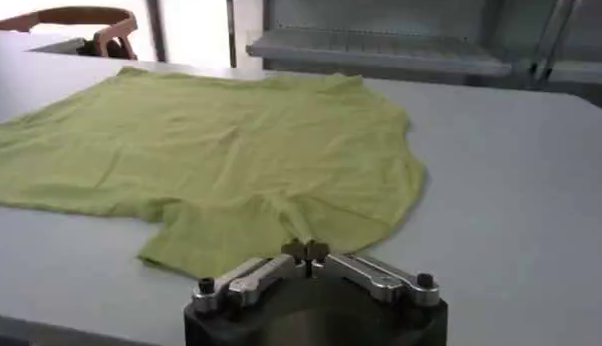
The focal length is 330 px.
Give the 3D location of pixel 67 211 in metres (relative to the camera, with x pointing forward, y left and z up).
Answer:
(0.318, 0.228, -0.037)

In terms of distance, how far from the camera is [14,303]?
24.4cm

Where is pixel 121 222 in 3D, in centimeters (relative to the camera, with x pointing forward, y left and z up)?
(31.3, 17.1, -4.7)

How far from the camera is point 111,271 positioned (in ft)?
0.866

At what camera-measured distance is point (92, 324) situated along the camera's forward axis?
0.226m

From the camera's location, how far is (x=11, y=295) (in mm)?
249

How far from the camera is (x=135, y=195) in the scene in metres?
0.340

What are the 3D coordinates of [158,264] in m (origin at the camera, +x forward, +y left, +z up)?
(0.272, 0.119, -0.076)

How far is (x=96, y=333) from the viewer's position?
0.221m

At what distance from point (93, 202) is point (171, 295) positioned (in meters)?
0.152

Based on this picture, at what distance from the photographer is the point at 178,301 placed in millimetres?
244

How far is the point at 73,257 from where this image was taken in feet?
0.900

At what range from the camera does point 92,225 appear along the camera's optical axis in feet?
1.008
